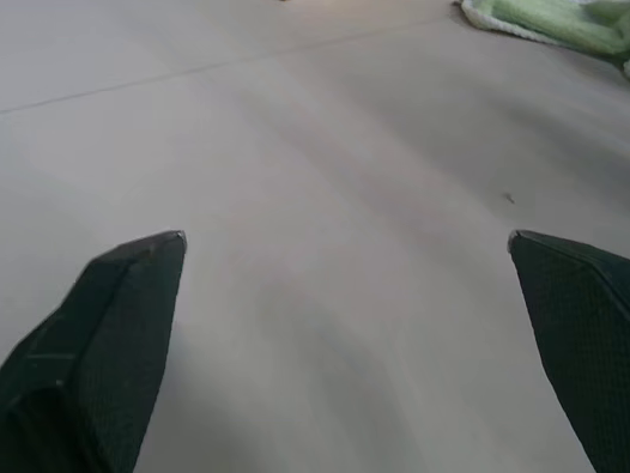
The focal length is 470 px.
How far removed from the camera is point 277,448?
14.3 cm

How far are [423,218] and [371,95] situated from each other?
12.2 centimetres

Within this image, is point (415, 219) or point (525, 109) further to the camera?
point (525, 109)

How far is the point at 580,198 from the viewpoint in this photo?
10.68 inches

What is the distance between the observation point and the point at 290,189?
0.232 metres

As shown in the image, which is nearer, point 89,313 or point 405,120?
point 89,313

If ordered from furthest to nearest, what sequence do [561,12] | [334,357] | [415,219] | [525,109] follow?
[561,12]
[525,109]
[415,219]
[334,357]

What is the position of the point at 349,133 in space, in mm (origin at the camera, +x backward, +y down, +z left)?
(-278, -61, -20)

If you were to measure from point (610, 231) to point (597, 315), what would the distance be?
0.216 meters

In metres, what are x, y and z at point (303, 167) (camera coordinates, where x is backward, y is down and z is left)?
(-0.247, -0.037, 0.006)

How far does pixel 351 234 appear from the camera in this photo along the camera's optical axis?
0.716 ft

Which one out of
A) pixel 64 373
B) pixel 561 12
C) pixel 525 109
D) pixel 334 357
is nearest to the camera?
pixel 64 373

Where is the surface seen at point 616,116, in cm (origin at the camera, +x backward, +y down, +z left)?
(-35.6, -9.2, -23.0)

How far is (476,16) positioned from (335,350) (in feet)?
1.340

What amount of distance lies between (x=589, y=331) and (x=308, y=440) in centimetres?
9.9

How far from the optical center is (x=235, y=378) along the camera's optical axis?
0.156 metres

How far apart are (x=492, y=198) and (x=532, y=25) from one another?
0.988 ft

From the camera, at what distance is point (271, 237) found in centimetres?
20.5

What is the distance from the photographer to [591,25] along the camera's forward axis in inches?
17.85

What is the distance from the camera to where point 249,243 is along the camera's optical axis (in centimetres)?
19.9

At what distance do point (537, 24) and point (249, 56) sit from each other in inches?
12.04

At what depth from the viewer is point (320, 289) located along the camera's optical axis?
19.1 cm

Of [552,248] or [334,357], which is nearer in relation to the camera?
[552,248]
